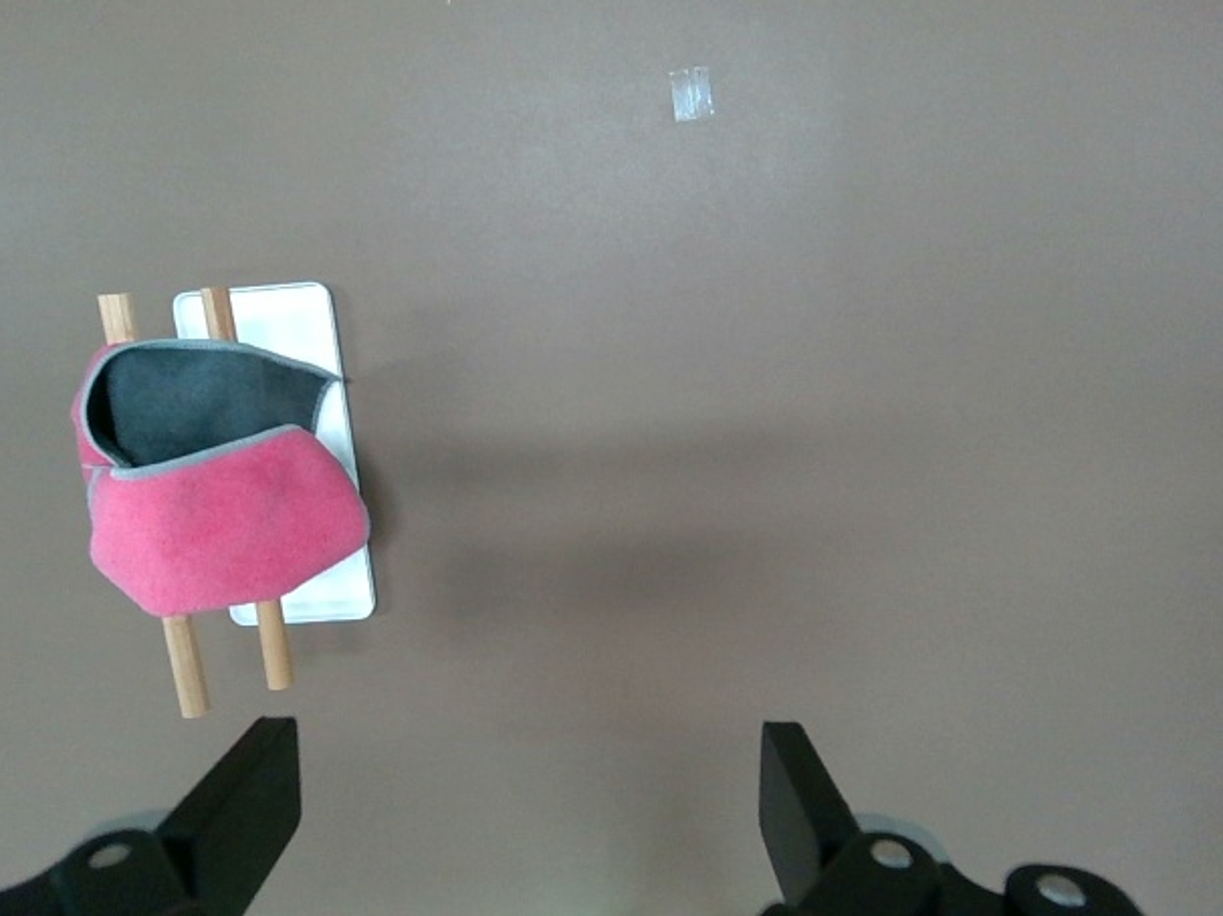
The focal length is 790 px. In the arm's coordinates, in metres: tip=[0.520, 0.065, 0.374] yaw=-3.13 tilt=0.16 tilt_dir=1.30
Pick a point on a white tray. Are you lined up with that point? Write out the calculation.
White tray: at (287, 319)
Where the gripper would land: (592, 399)
Error right in the image ≈ -0.203 m
Error up in the image ≈ 0.058 m
Image right, in the arm's axes = (cos(yaw), sin(yaw)) = (cos(-3.13), sin(-3.13)) = (-1.000, -0.012)
Image up, in the arm's axes = (-sin(yaw), cos(yaw)) = (0.012, -1.000)
Move = error right · image right + error up · image up = -0.203 · (-1.000, -0.012) + 0.058 · (0.012, -1.000) = (0.204, -0.056) m
New position = tip + move = (0.520, 0.065) + (0.204, -0.056) = (0.724, 0.009) m
Length of the move = √(0.204² + (-0.056)²) = 0.212 m
Lined up (within 0.02 m)? 0.212 ≥ 0.02, so no
